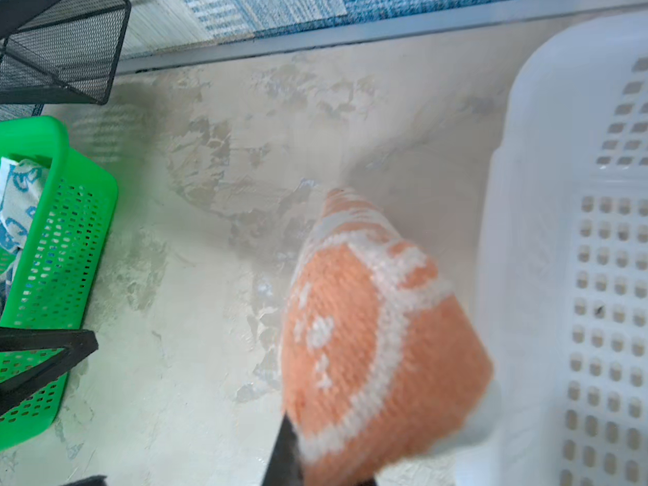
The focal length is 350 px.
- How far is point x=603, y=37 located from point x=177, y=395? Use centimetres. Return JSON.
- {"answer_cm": 41.2}
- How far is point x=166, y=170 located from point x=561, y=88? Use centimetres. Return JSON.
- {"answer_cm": 40.9}
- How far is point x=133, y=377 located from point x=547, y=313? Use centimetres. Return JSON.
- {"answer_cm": 39.6}
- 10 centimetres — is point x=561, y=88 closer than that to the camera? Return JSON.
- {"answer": false}
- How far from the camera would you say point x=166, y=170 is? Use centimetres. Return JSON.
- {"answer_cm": 43.5}
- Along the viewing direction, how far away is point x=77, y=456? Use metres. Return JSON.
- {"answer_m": 0.401}
